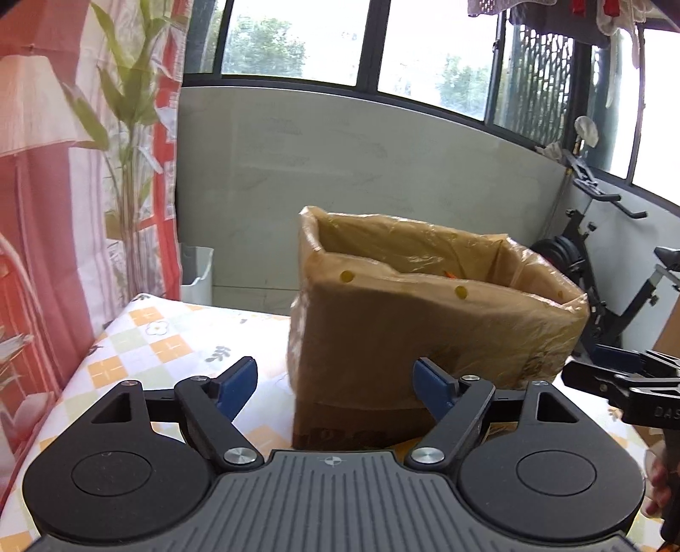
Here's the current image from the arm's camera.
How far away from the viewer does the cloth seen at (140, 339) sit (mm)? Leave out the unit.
429
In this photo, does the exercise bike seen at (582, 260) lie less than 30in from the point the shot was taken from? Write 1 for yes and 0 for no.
0
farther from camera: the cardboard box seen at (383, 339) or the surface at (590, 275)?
surface at (590, 275)
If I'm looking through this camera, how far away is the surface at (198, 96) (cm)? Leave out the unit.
110.2
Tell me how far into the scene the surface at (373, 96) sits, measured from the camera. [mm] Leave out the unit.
1322
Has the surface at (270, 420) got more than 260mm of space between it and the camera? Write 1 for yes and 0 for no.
1
